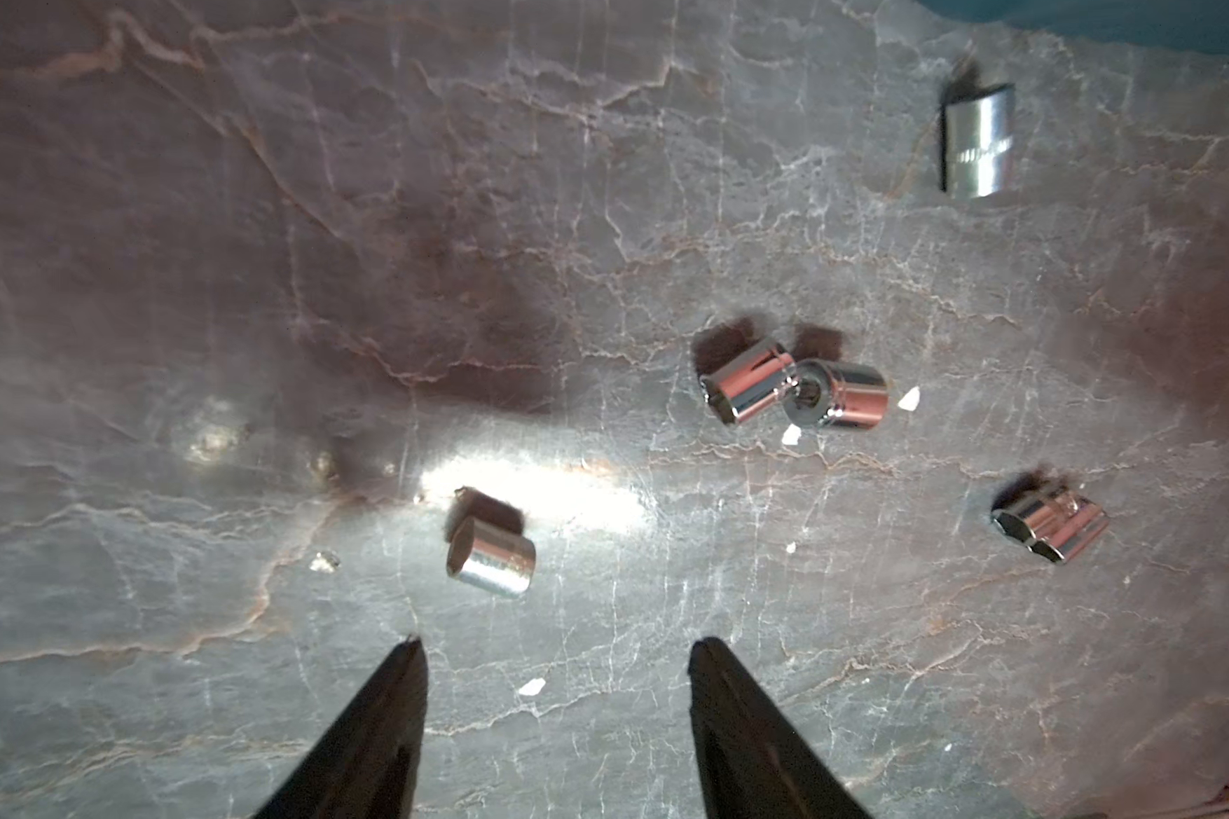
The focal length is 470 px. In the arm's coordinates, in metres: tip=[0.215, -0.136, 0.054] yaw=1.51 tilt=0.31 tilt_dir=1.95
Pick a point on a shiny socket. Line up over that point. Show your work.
Shiny socket: pixel (490, 558)
Going straight down, the gripper lands at: (523, 558)
Offset right in the image ≈ -0.008 m
Offset up in the image ≈ 0.003 m
Image right, in the arm's axes = (cos(yaw), sin(yaw)) = (cos(1.51), sin(1.51)) = (0.061, 0.998)
Image up, in the arm's axes = (-sin(yaw), cos(yaw)) = (-0.998, 0.061)
Move = offset right * image right + offset up * image up = -0.008 * (0.061, 0.998) + 0.003 * (-0.998, 0.061) = (-0.003, -0.008) m
Target = tip + move = (0.215, -0.136) + (-0.003, -0.008) = (0.212, -0.144) m
Length of the move = sqrt((-0.003)^2 + (-0.008)^2) = 0.009 m
Lined up before moving (within 0.02 m)? 0.009 < 0.02, so yes
